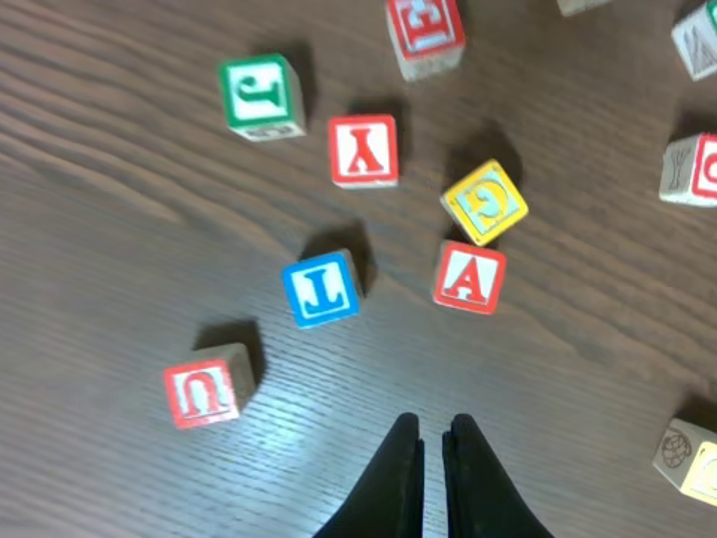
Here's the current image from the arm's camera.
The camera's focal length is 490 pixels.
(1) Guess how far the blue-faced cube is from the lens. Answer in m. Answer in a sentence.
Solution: The estimated depth of the blue-faced cube from the camera is 0.227 meters.
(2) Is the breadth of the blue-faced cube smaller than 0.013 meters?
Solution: nope
